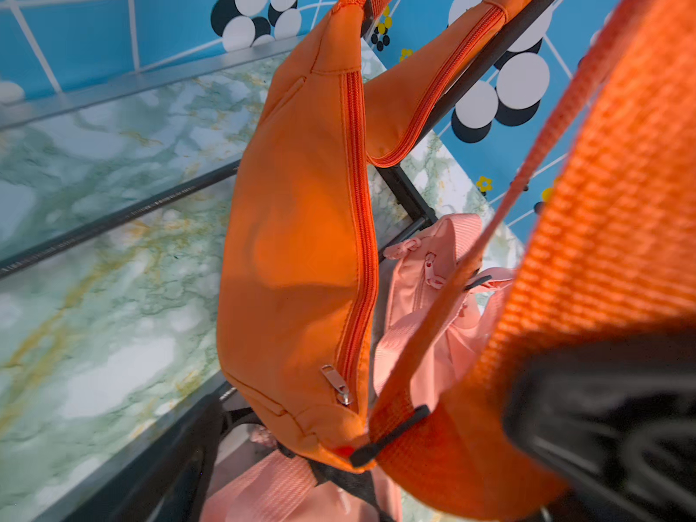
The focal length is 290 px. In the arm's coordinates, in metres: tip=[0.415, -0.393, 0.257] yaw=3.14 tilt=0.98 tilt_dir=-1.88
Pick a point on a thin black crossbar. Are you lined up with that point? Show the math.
Thin black crossbar: pixel (62, 242)
Where the gripper would land if lowered vertically: (247, 399)
Offset right in the image: about -0.181 m
Offset up in the image: about 0.122 m
Image right, in the arm's axes = (cos(yaw), sin(yaw)) = (cos(3.14), sin(3.14)) = (-1.000, 0.002)
Image up, in the arm's axes = (-sin(yaw), cos(yaw)) = (-0.002, -1.000)
Move = offset right * image right + offset up * image up = -0.181 * (-1.000, 0.002) + 0.122 * (-0.002, -1.000) = (0.181, -0.122) m
Target = tip + move = (0.415, -0.393) + (0.181, -0.122) = (0.596, -0.515) m
Distance to move = sqrt(0.181^2 + (-0.122)^2) = 0.218 m
Lined up (within 0.02 m)? 0.218 >= 0.02, so no
